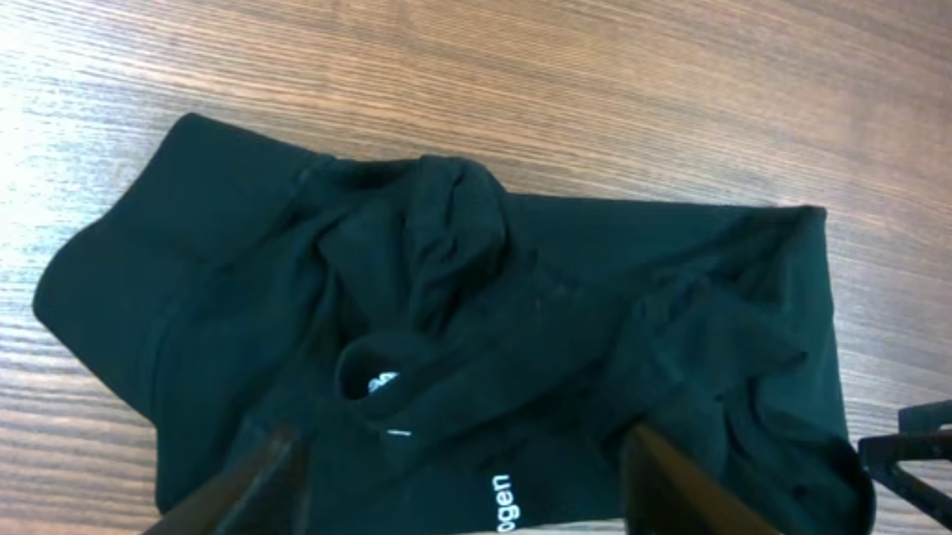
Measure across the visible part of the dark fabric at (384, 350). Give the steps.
True span ≈ 43.2 cm
Edge pixels: (35, 299), (843, 419)
Span in pixels = √((843 − 35)² + (419 − 299)²) = 817 px
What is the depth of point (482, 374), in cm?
26.7
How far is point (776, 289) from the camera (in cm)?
34.6
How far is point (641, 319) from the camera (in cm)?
30.3
